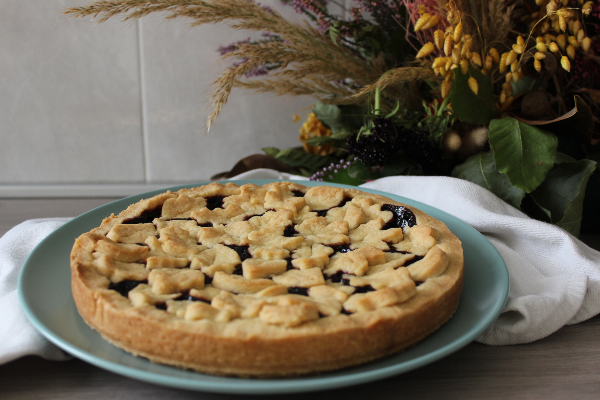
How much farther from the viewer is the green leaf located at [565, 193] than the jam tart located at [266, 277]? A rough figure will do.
117 mm
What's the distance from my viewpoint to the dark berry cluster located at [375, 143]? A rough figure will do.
612 mm
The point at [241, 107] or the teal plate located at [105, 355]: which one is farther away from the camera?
The point at [241, 107]
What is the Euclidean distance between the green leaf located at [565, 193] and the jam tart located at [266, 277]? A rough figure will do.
272 mm
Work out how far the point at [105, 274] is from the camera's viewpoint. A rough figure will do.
433 mm
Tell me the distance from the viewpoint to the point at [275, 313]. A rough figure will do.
388 mm
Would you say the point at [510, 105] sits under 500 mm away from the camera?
No
